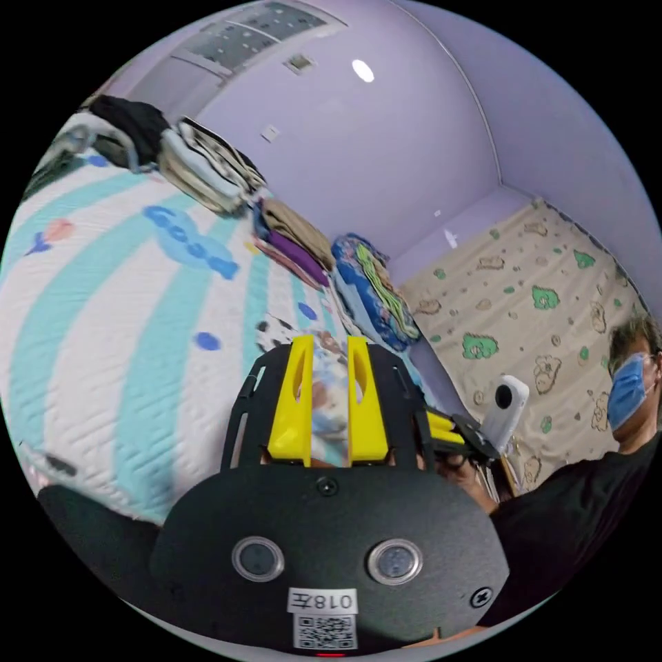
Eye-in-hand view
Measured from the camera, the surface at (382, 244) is 2.2 meters away.
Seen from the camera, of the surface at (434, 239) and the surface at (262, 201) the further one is the surface at (434, 239).
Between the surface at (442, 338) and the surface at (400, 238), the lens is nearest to the surface at (442, 338).
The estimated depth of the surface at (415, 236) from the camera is 2.3 meters.
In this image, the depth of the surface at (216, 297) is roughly 0.4 meters.
